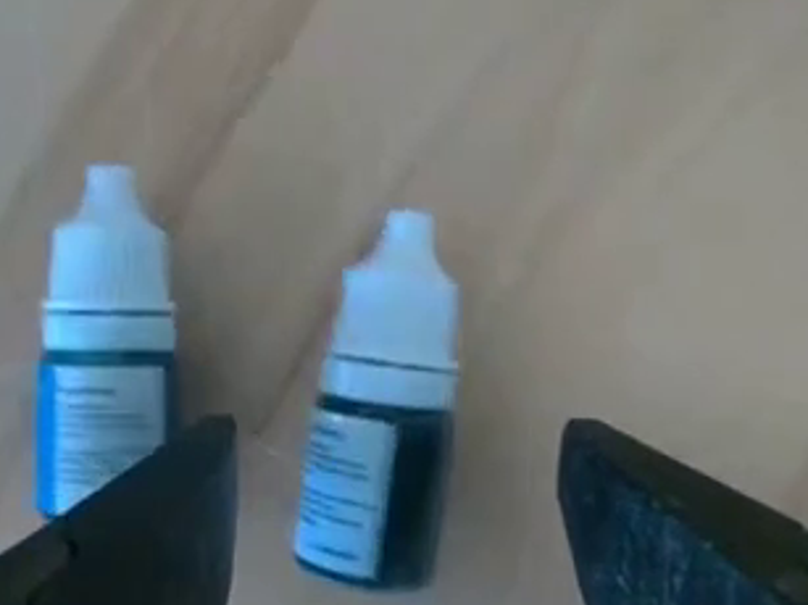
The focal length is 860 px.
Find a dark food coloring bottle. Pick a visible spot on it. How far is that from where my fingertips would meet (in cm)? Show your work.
Where the fingertips would meet: at (401, 484), depth ≈ 10.9 cm
Dark food coloring bottle: at (377, 456), depth ≈ 10.5 cm
Forward = object depth - fingertip depth = 10.5 - 10.9 = -0.4 cm
Right of the fingertips ≈ -0.3 cm
Down from the fingertips ≈ -0.4 cm
Straight-line distance = sqrt(forward^2 + right^2 + down^2) = sqrt((-0.4)^2 + (-0.3)^2 + (-0.4)^2) = 0.6 cm
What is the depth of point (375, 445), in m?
0.10
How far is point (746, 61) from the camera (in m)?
0.12
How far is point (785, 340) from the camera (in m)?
0.12
